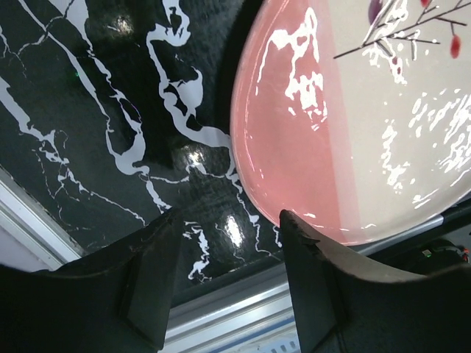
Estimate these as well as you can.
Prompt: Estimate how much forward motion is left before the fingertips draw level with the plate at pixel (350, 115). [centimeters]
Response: Around 5 cm.

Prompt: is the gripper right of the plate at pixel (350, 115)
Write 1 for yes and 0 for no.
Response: 0

